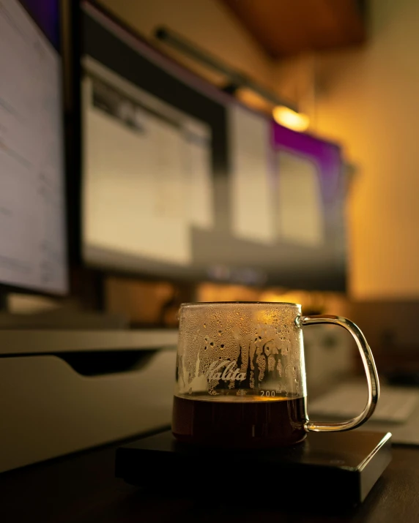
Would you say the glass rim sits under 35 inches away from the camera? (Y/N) Y.
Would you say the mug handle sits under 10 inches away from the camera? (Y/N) N.
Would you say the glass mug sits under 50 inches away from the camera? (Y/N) Y.
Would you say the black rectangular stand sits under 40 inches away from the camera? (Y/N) Y.
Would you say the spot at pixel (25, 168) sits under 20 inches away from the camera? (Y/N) N.
